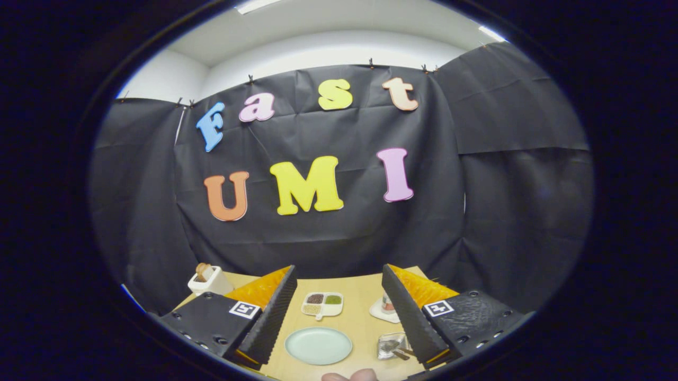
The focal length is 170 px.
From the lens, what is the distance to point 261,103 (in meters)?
0.745

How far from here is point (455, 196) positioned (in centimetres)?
79.5

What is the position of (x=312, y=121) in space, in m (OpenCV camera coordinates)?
(-0.158, -0.419, 0.786)

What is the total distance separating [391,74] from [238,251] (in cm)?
150.4

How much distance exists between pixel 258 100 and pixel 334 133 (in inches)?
20.62

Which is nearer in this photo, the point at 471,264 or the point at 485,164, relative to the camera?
the point at 485,164

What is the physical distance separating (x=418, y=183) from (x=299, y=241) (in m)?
0.702

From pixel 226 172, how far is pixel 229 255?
1.814ft

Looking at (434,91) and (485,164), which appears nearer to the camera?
(485,164)

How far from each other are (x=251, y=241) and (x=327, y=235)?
41.4 cm

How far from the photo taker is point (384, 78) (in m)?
0.779

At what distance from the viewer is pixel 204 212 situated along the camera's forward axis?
29.27 inches

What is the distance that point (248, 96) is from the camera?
0.731 metres

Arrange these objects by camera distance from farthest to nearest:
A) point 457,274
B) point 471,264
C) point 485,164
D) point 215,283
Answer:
point 457,274 → point 471,264 → point 485,164 → point 215,283

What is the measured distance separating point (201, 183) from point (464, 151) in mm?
1502

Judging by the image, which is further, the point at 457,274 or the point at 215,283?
the point at 457,274

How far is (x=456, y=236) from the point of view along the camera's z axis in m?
0.804

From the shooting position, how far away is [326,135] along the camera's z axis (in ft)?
2.612

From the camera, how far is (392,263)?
85.8 centimetres

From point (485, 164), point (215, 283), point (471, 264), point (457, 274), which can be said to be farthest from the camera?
point (457, 274)

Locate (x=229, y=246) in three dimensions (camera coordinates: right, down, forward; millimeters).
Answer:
(-650, 343, 766)

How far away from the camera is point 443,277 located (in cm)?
82.3

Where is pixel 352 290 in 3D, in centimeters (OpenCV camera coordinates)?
(3.7, 47.8, 62.1)
